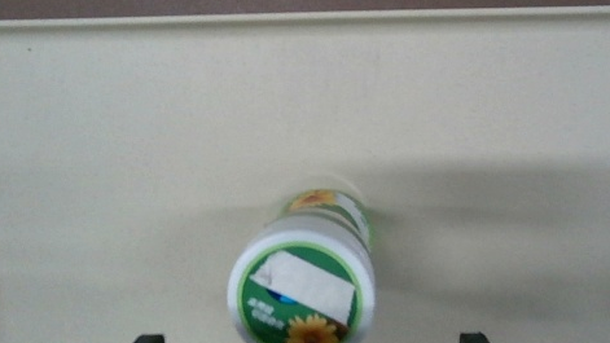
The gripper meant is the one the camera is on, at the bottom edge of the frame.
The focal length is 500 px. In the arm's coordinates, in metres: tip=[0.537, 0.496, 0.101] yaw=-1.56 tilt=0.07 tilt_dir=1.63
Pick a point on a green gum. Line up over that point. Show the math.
Green gum: at (303, 291)
Spot straight below the gripper: (321, 316)
Offset right in the image ~ -0.006 m
Offset up in the image ~ 0.008 m
Image right, in the arm's axes = (cos(yaw), sin(yaw)) = (cos(-1.56), sin(-1.56)) = (0.011, -1.000)
Image up, in the arm's axes = (-sin(yaw), cos(yaw)) = (1.000, 0.011)
Move = offset right * image right + offset up * image up = -0.006 * (0.011, -1.000) + 0.008 * (1.000, 0.011) = (0.008, 0.006) m
Goal = tip + move = (0.537, 0.496) + (0.008, 0.006) = (0.545, 0.502) m
Distance to move = sqrt(0.008**2 + 0.006**2) = 0.010 m
Lined up before moving (within 0.02 m)? 0.010 < 0.02, so yes
